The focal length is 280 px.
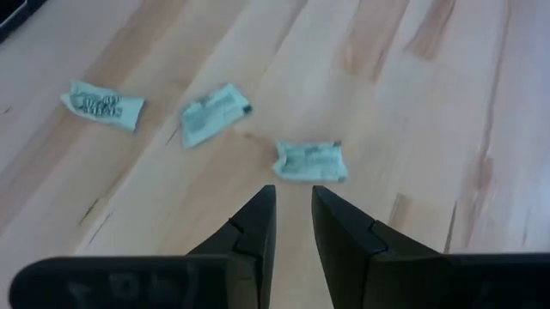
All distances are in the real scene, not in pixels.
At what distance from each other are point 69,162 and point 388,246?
0.207 meters

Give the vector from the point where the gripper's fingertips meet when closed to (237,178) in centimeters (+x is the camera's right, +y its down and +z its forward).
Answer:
(-3.5, -0.2, 8.7)

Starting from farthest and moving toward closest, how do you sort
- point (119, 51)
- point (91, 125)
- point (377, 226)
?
point (119, 51) → point (91, 125) → point (377, 226)

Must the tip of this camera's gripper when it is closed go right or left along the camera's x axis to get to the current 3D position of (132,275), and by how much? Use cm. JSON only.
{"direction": "left", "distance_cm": 2.8}

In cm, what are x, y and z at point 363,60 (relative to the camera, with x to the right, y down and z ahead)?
(7.8, -8.1, 24.2)

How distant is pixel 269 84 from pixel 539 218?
0.759 ft

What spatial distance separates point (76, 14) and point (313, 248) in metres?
0.261

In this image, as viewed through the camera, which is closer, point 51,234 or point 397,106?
point 51,234

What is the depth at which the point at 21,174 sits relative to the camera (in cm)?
18.2

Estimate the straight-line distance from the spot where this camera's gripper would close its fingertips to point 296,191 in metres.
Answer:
0.089

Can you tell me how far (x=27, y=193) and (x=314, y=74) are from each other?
220 millimetres

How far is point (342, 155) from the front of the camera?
21.1 centimetres

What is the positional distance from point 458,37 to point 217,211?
0.272m

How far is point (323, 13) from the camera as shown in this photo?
0.255m

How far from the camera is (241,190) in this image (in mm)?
194

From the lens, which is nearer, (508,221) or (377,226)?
(377,226)

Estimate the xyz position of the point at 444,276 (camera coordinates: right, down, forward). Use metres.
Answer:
(0.023, 0.017, 0.038)

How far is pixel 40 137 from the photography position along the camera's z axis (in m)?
0.191

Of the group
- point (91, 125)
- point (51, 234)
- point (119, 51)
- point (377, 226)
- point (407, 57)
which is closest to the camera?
point (377, 226)

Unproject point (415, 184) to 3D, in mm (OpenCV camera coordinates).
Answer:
(107, 23, 210)

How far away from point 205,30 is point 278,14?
66mm

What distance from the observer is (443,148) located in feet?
0.729

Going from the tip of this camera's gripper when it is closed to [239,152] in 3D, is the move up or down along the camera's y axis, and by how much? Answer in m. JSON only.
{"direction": "up", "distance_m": 0.020}

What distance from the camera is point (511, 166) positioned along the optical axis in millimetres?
224

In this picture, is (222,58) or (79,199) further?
(222,58)

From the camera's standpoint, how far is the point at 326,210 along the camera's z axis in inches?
3.33

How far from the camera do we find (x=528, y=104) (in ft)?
0.809
